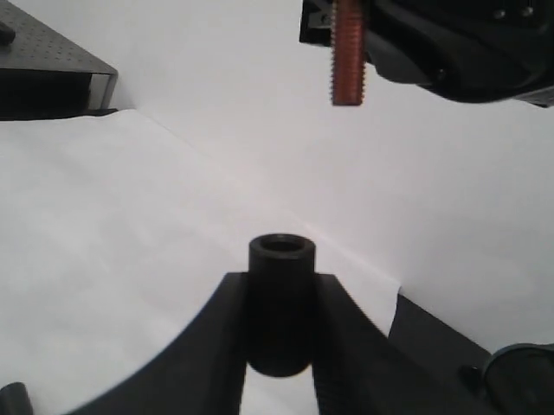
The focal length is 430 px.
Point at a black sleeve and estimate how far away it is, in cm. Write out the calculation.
Position in the image: (282, 303)
Edge pixels: (281, 233), (281, 376)
Apparent size = 376 - 233 = 143 px
Actual size ≈ 3.5 cm
Distance = focal length * actual size / apparent size = 430 * 3.5 / 143 = 10.5 cm
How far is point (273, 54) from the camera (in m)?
0.680
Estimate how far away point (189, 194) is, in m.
0.645
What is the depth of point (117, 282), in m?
0.430
